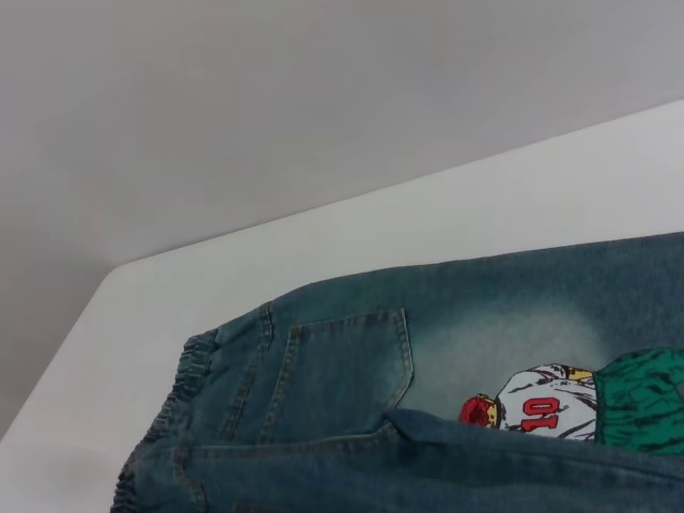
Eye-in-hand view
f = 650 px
- What distance is the surface at (600, 418) from the camera at in millimetres? Answer in a sentence.
- In this image, the depth of the surface at (600, 418) is roughly 349 millimeters.
- Which lies at a shorter distance from the camera: the surface at (156, 266) or the surface at (621, 89)? Answer in a sentence.
- Comparing the surface at (156, 266) with the surface at (621, 89), the nearer to the camera is the surface at (621, 89).
- Guess how far the surface at (502, 102) is from the lens. Report lengths in millimetres. Answer in a sentence.
- The range from the camera to the surface at (502, 102) is 512 millimeters.
- Camera distance of the surface at (197, 408) in millimetres? Tell me briefly.
- The surface at (197, 408) sits 551 millimeters from the camera.
